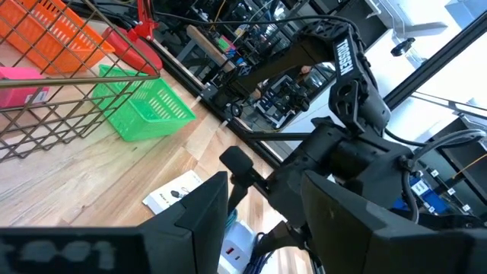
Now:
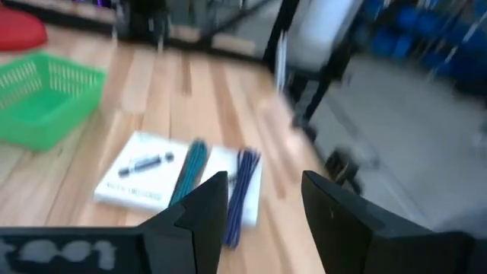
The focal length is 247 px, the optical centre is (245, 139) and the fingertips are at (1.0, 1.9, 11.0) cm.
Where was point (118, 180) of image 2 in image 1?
[169, 196]
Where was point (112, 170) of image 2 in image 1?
[167, 186]
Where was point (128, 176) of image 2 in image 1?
[177, 198]
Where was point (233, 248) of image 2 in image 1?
out of view
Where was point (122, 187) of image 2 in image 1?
[170, 203]
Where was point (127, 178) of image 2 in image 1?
[176, 198]
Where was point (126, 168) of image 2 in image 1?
[178, 192]
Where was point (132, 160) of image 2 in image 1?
[183, 189]
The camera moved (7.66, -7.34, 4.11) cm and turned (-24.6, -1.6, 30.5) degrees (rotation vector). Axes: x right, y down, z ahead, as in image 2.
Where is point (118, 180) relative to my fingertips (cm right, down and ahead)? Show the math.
Same point in image 1: (169, 196)
Lens distortion: small
With the camera's turn undone = (169, 196) rotated by (24.6, 1.6, -30.5) degrees = (189, 121)
Shift in x = 189 - 118 = 71 px
Pixels from centre = 189 - 245 = -56 px
Depth = (focal length × move right - pixels from centre × move ahead) / shift = (247 × 7.66 - (-56) × 4.11) / 71 = (1892.02 - (-230.16)) / 71 = 2122.18 / 71 = 29.9 cm
Right of the camera = (x - centre x) × depth / focal length = (118 - 245) × 29.9 / 247 = -15.4 cm
Down from the camera = (y - centre y) × depth / focal length = (180 - 139) × 29.9 / 247 = 5.0 cm
Offset = (right, down, depth) - fingertips = (-15.4, 5.0, 29.9) - (1.0, 1.9, 11.0) = (-16.4, 3.1, 18.9) cm
Between the fingers? no
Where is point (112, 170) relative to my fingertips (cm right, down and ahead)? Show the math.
Same point in image 1: (167, 186)
Lens distortion: small
With the camera's turn undone = (167, 186) rotated by (24.6, 1.6, -30.5) degrees = (182, 114)
Shift in x = 182 - 112 = 70 px
Pixels from centre = 182 - 245 = -63 px
Depth = (focal length × move right - pixels from centre × move ahead) / shift = (247 × 7.66 - (-63) × 4.11) / 70 = (1892.02 - (-258.93)) / 70 = 2150.95 / 70 = 30.7 cm
Right of the camera = (x - centre x) × depth / focal length = (112 - 245) × 30.7 / 247 = -16.5 cm
Down from the camera = (y - centre y) × depth / focal length = (170 - 139) × 30.7 / 247 = 3.9 cm
Offset = (right, down, depth) - fingertips = (-16.5, 3.9, 30.7) - (1.0, 1.9, 11.0) = (-17.5, 2.0, 19.7) cm
Between the fingers? no
